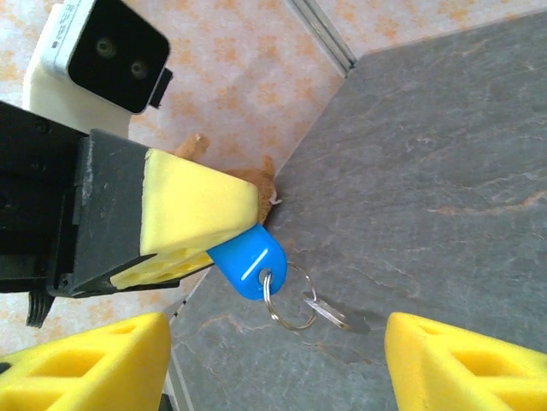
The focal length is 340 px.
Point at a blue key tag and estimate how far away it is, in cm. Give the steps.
Position in the image: (253, 252)
Endpoints: (229, 281), (278, 244)
Span in pixels = sqrt((278 - 229)^2 + (281 - 244)^2) = 61 px
Real span ≈ 2.2 cm
Depth = focal length * real span / span in pixels = 340 * 2.2 / 61 = 12.3 cm
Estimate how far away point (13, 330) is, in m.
0.598
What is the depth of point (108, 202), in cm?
11.4
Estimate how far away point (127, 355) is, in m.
0.070
